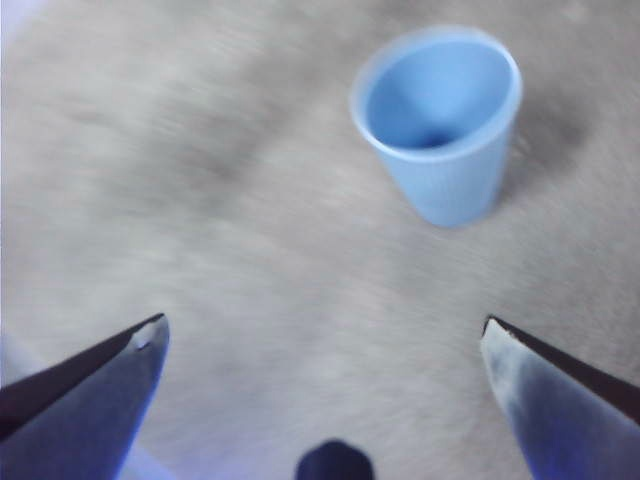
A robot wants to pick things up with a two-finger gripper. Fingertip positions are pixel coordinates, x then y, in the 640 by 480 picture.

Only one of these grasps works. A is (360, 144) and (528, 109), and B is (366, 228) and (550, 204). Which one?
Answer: A

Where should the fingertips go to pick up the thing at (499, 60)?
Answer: [[361, 149], [527, 107]]

